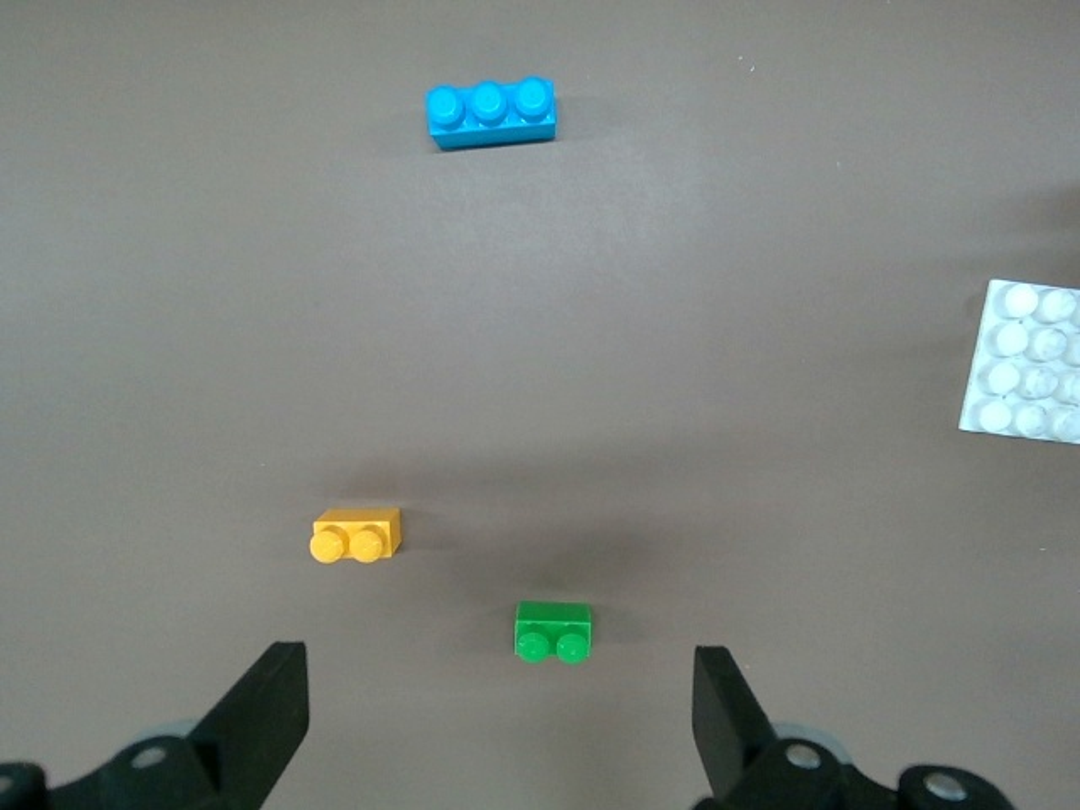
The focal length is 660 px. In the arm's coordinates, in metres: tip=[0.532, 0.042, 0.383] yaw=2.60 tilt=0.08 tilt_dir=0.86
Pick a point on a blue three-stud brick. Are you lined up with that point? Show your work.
Blue three-stud brick: at (490, 115)
Spot straight below the gripper: (539, 406)
Error right in the image ≈ -0.030 m
Error up in the image ≈ 0.221 m
Image right, in the arm's axes = (cos(yaw), sin(yaw)) = (cos(2.60), sin(2.60)) = (-0.857, 0.516)
Image up, in the arm's axes = (-sin(yaw), cos(yaw)) = (-0.516, -0.857)
Move = error right × image right + error up × image up = -0.030 × (-0.857, 0.516) + 0.221 × (-0.516, -0.857) = (-0.088, -0.205) m
New position = tip + move = (0.532, 0.042) + (-0.088, -0.205) = (0.444, -0.163) m
Length of the move = √((-0.088)² + (-0.205)²) = 0.223 m
Lined up (within 0.02 m)? 0.223 ≥ 0.02, so no
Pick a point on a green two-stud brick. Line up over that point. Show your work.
Green two-stud brick: at (554, 631)
Spot straight below the gripper: (539, 406)
Error right in the image ≈ 0.009 m
Error up in the image ≈ -0.180 m
Image right, in the arm's axes = (cos(yaw), sin(yaw)) = (cos(2.60), sin(2.60)) = (-0.857, 0.516)
Image up, in the arm's axes = (-sin(yaw), cos(yaw)) = (-0.516, -0.857)
Move = error right × image right + error up × image up = 0.009 × (-0.857, 0.516) + (-0.180) × (-0.516, -0.857) = (0.085, 0.159) m
New position = tip + move = (0.532, 0.042) + (0.085, 0.159) = (0.617, 0.201) m
Length of the move = √(0.085² + 0.159²) = 0.180 m
Already lined up (within 0.02 m)? 0.180 ≥ 0.02, so no
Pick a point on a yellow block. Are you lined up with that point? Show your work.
Yellow block: at (358, 535)
Spot straight below the gripper: (539, 406)
Error right in the image ≈ -0.144 m
Error up in the image ≈ -0.092 m
Image right, in the arm's axes = (cos(yaw), sin(yaw)) = (cos(2.60), sin(2.60)) = (-0.857, 0.516)
Image up, in the arm's axes = (-sin(yaw), cos(yaw)) = (-0.516, -0.857)
Move = error right × image right + error up × image up = -0.144 × (-0.857, 0.516) + (-0.092) × (-0.516, -0.857) = (0.171, 0.005) m
New position = tip + move = (0.532, 0.042) + (0.171, 0.005) = (0.703, 0.047) m
Length of the move = √(0.171² + 0.005²) = 0.171 m
Lined up (within 0.02 m)? 0.171 ≥ 0.02, so no
